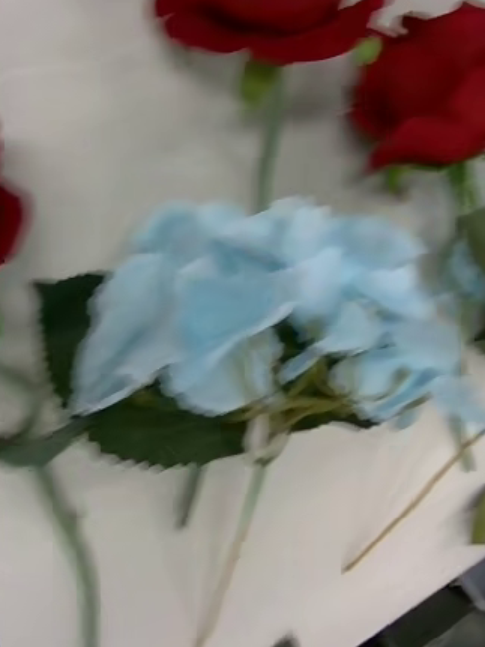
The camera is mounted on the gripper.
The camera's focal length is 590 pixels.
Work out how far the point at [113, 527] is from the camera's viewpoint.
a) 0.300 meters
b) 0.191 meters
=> a)
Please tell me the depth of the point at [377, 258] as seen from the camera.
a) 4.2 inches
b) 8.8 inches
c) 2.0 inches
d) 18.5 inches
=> b)
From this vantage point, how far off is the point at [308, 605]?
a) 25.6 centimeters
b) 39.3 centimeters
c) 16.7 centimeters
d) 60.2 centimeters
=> b)
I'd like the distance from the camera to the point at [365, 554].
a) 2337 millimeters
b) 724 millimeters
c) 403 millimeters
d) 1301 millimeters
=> c)
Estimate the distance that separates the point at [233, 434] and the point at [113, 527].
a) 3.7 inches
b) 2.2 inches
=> a)
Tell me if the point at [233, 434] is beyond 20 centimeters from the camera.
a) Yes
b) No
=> a)
